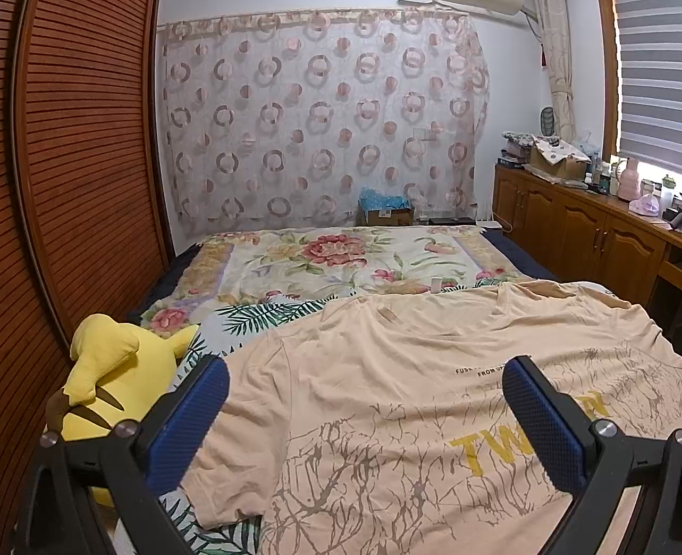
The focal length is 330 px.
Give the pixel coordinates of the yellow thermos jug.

I can't tell, because I don't see any yellow thermos jug.

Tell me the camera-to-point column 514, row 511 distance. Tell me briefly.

Estimated at 17 centimetres.

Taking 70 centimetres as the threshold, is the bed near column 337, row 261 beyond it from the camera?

yep

